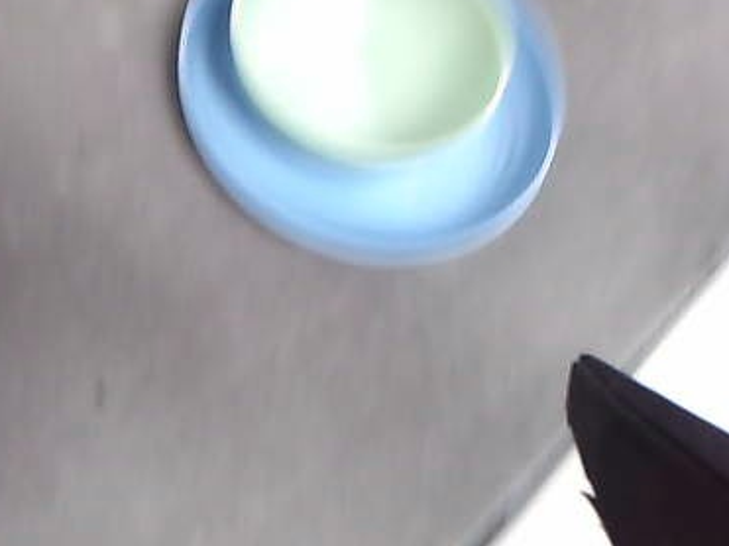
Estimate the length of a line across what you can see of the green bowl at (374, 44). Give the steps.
Actual size ≈ 15.2 cm
Opposite edges: (230, 29), (511, 29)
Size in the image = 511 - 230 = 281 px
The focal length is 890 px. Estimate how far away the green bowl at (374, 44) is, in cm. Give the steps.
Distance = focal length * actual size / size in the image = 890 * 15.2 / 281 = 48.1 cm
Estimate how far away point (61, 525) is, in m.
0.372
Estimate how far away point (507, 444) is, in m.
0.416
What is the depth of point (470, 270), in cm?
45.7
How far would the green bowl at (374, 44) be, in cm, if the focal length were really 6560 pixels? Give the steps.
Distance = focal length * actual size / size in the image = 6560 * 15.2 / 281 = 354.8 cm
